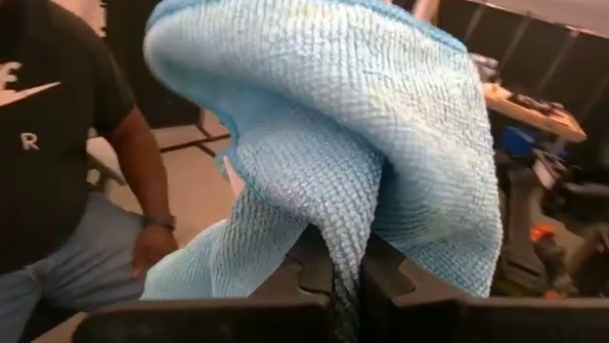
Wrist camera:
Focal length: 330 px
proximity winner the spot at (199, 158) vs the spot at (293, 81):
The spot at (293, 81)
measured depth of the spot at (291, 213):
3.5 in
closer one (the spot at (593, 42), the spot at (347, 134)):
The spot at (347, 134)
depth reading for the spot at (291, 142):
3.6 in
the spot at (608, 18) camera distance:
121.7 in
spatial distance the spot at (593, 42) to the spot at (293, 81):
168.8 in
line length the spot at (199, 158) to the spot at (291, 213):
98.1 in
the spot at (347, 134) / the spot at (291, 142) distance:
0.6 in
